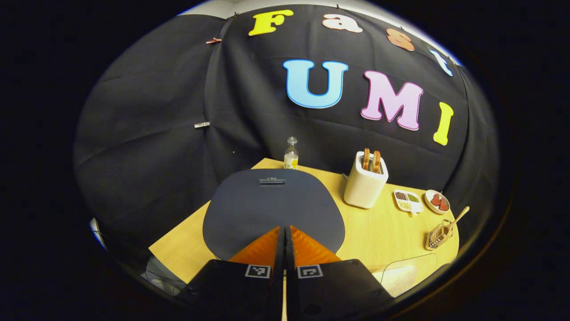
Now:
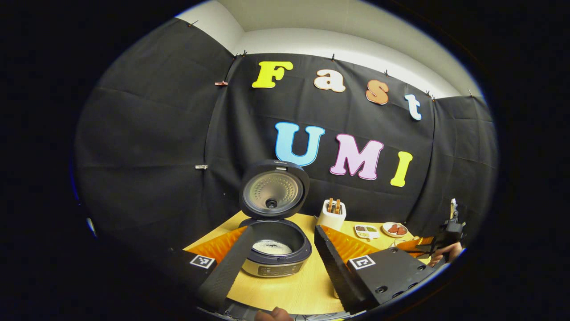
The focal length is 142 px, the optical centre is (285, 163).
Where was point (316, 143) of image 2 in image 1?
[339, 80]
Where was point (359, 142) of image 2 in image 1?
[393, 82]
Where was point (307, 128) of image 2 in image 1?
[325, 64]
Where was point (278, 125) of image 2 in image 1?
[286, 64]
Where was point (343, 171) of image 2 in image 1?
[377, 115]
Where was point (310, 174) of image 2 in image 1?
[335, 118]
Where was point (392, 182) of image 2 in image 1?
[435, 137]
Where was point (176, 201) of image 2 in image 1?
[178, 170]
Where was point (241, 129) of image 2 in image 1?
[243, 76]
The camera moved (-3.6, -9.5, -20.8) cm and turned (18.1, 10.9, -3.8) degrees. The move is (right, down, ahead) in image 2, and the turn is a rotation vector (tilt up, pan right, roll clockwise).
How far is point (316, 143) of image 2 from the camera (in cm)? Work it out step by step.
In image 1: (339, 80)
Lens distortion: too large to triangulate
Estimated depth ≈ 91.8 cm
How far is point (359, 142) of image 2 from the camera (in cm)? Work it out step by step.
In image 1: (393, 82)
Lens distortion: too large to triangulate
Estimated depth ≈ 86.7 cm
